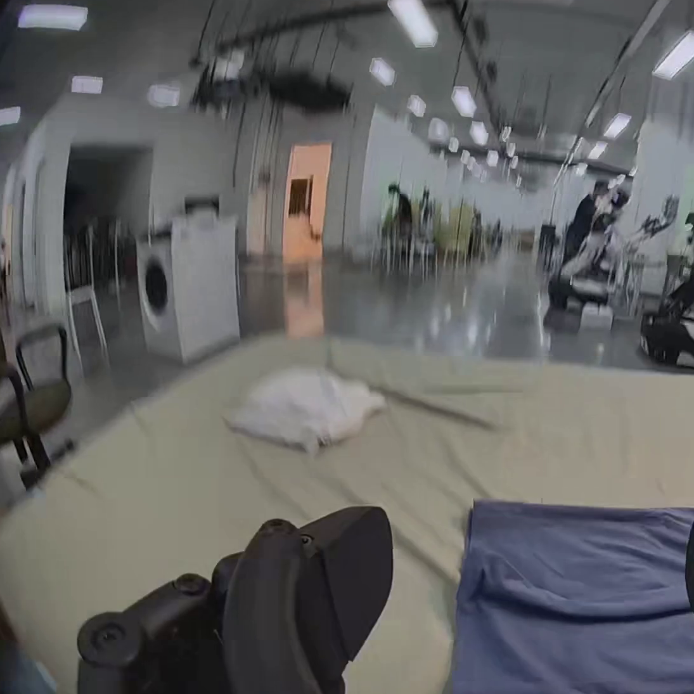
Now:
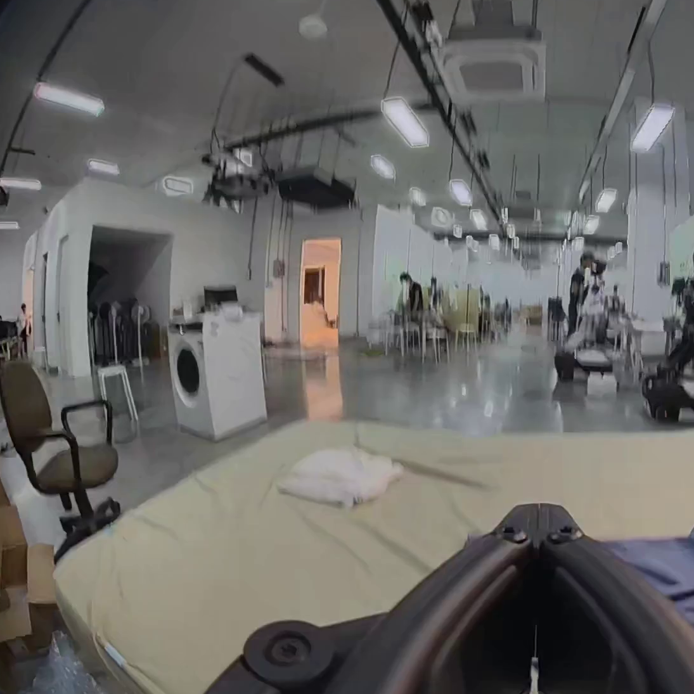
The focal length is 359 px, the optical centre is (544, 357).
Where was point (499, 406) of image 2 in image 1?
[483, 330]
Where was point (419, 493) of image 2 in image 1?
[405, 432]
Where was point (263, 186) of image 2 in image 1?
[253, 89]
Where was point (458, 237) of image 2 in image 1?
[454, 151]
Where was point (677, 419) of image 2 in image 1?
[676, 362]
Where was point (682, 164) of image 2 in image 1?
out of view
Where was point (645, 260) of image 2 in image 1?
[650, 195]
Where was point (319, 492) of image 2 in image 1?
[275, 430]
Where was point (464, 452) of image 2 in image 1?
[459, 379]
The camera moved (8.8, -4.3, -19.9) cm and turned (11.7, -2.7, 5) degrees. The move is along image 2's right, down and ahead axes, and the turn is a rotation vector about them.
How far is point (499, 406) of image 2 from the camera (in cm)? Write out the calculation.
Same point in image 1: (483, 330)
Lens distortion: small
Without the rotation = (483, 330) rotated by (-11.7, 2.7, -5) degrees = (501, 408)
Disparity in x = 501 − 499 = 2 px, too small to triangulate
Depth by eye ≈ 326.2 cm
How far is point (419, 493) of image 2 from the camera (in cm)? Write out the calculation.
Same point in image 1: (405, 432)
Lens distortion: too large to triangulate
Depth by eye ≈ 78.0 cm
